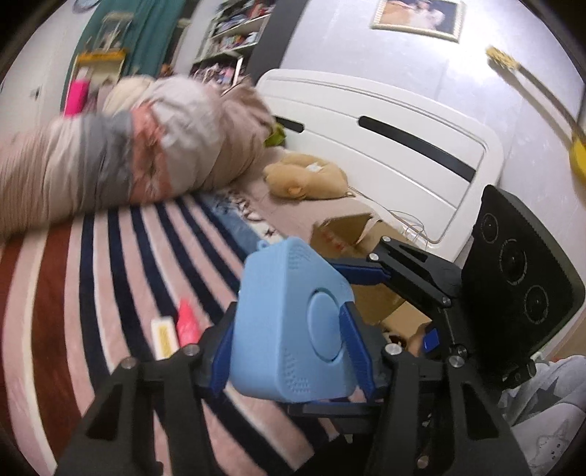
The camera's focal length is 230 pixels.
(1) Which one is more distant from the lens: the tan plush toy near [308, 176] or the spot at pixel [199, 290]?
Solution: The tan plush toy near [308, 176]
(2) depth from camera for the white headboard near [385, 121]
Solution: 76.0 centimeters
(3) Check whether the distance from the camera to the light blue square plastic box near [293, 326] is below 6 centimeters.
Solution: No
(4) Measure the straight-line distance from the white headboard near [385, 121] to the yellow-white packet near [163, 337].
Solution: 98.9 centimeters
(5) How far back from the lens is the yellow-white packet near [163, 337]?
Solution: 25.1 centimeters
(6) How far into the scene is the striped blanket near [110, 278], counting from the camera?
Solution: 29.9 centimeters
